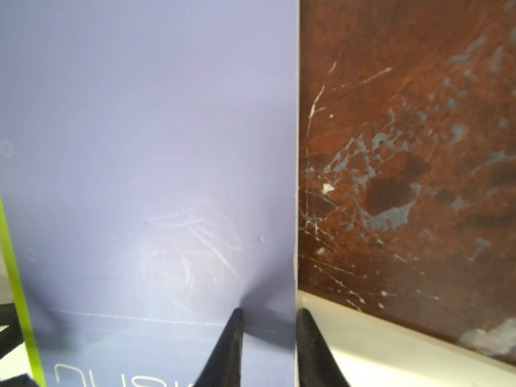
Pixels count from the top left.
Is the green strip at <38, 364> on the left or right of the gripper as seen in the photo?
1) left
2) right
1) left
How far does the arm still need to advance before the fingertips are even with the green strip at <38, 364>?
6 mm
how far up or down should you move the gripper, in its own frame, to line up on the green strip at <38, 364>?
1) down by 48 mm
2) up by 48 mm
1) down by 48 mm
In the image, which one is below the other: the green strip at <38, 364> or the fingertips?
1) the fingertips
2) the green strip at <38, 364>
2) the green strip at <38, 364>
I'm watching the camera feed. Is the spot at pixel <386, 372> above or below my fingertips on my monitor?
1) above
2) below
2) below
